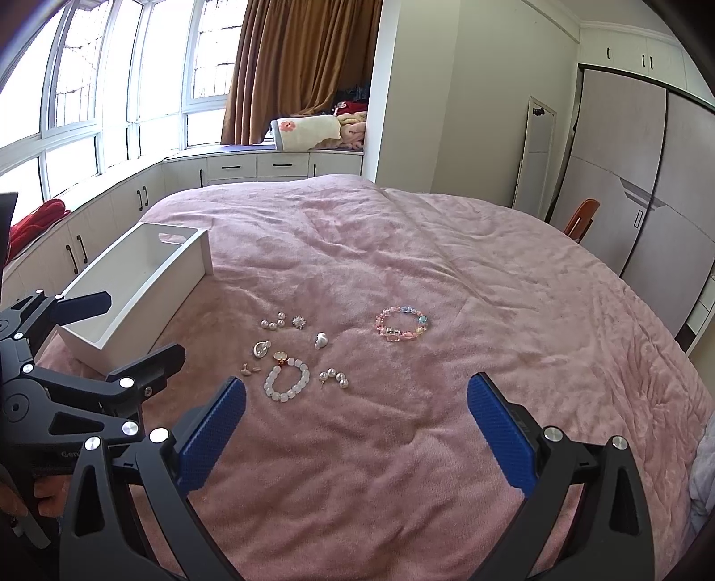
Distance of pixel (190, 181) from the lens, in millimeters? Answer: about 1512 mm
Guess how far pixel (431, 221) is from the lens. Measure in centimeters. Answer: about 76.7 cm
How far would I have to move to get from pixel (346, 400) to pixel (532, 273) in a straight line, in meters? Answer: about 0.629 m
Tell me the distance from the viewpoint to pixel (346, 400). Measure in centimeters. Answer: about 31.8 cm
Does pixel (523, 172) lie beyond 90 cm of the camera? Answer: yes
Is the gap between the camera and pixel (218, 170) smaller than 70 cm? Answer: no
